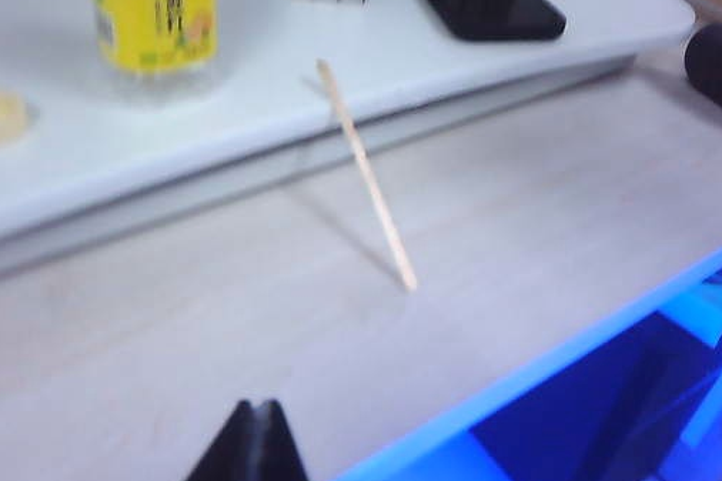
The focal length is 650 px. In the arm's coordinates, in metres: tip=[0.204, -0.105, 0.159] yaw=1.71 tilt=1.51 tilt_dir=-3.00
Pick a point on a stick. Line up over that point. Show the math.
Stick: pixel (404, 266)
Where the gripper would land: below the picture
Gap right in the picture ≈ 0.055 m
Gap up in the picture ≈ 0.197 m
Picture right, in the arm's axes = (cos(yaw), sin(yaw)) = (cos(1.71), sin(1.71)) = (-0.139, 0.990)
Picture up, in the arm's axes = (-sin(yaw), cos(yaw)) = (-0.990, -0.139)
Move = gap right · picture right + gap up · picture up = 0.055 · (-0.139, 0.990) + 0.197 · (-0.990, -0.139) = (-0.203, 0.027) m
Target = tip + move = (0.204, -0.105) + (-0.203, 0.027) = (0.001, -0.078) m
Distance to move = √((-0.203)² + 0.027²) = 0.205 m
Lined up already (within 0.02 m)? 0.205 ≥ 0.02, so no
